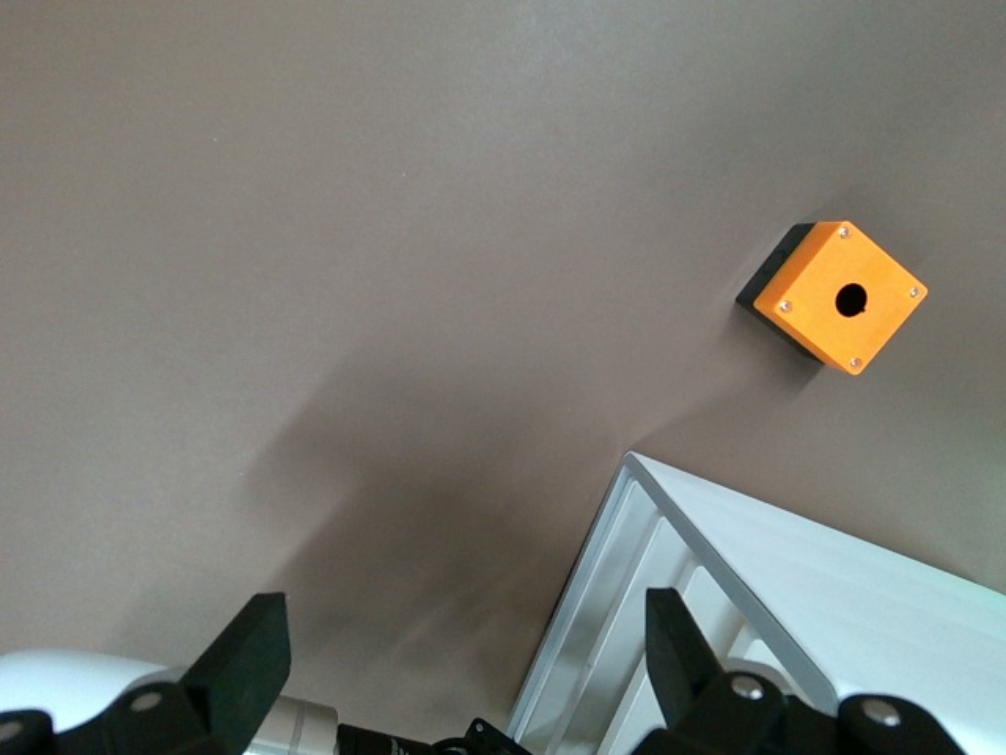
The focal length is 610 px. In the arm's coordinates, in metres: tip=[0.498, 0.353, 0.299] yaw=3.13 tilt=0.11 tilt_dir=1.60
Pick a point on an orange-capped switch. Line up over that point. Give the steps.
Orange-capped switch: pixel (829, 290)
Where the gripper would land: (486, 371)
Offset right in the image ≈ 0.224 m
Offset up in the image ≈ 0.064 m
Image right, in the arm's axes = (cos(yaw), sin(yaw)) = (cos(3.13), sin(3.13)) = (-1.000, 0.012)
Image up, in the arm's axes = (-sin(yaw), cos(yaw)) = (-0.012, -1.000)
Move = offset right × image right + offset up × image up = 0.224 × (-1.000, 0.012) + 0.064 × (-0.012, -1.000) = (-0.225, -0.061) m
Target = tip + move = (0.498, 0.353) + (-0.225, -0.061) = (0.273, 0.292) m
Length of the move = √((-0.225)² + (-0.061)²) = 0.233 m
Lined up before the move (within 0.02 m)? 0.233 ≥ 0.02, so no
